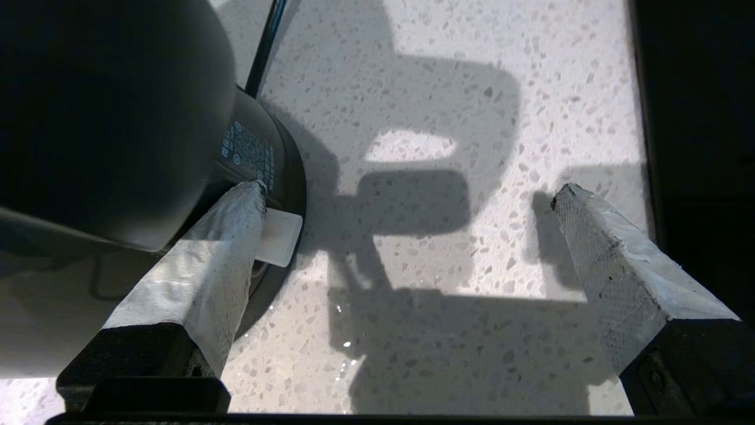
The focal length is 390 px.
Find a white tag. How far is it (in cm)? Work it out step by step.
Location: (281, 235)
Edge pixels: (273, 264), (285, 211)
Size in pixels = sqrt((285 - 273)^2 + (264 - 211)^2) = 54 px
True size: about 1.7 cm
Depth = focal length * true size / size in pixels = 390 * 1.7 / 54 = 12.3 cm
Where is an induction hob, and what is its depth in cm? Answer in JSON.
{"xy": [702, 118], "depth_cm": 13.4}
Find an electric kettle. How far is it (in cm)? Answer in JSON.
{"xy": [106, 106], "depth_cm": 6.3}
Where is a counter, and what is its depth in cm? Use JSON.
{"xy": [413, 354], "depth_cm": 14.3}
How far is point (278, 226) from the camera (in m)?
0.121
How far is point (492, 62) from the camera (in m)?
0.172
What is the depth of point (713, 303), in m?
0.076
